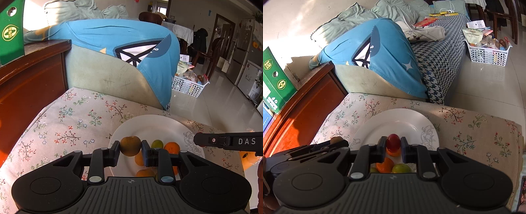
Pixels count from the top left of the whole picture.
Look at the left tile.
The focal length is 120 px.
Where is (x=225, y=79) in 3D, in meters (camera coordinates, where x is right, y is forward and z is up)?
(2.282, 2.264, 0.839)

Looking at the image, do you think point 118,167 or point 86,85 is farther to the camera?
point 86,85

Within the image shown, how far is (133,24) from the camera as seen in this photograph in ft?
0.74

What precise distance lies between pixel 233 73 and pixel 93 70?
3.26 meters

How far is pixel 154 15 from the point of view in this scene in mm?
1395

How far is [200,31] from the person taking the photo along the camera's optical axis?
5.732 ft

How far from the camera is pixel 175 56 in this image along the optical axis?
0.25 metres

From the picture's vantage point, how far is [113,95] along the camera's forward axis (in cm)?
34.5

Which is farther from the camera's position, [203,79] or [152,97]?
[203,79]

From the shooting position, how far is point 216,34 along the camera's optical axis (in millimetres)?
2923

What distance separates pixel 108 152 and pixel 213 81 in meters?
2.34

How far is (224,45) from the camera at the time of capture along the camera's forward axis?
113.72 inches

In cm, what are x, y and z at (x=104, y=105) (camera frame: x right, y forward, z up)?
(-7.2, 31.6, 2.1)

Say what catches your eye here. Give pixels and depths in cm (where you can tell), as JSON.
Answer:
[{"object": "reddish wooden cabinet", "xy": [29, 79], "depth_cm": 20.0}, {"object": "green box", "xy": [10, 31]}, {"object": "blue cloth", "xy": [118, 42], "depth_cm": 25.5}, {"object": "white plate", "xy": [153, 125], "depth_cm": 28.2}, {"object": "brown-green round fruit", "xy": [130, 146], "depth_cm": 14.5}, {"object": "floral cloth", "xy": [69, 128], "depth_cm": 24.9}]

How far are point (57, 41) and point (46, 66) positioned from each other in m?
0.09

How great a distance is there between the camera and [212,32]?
2.90 m

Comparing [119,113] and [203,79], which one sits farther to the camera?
[203,79]

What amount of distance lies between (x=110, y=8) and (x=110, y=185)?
108.2 centimetres
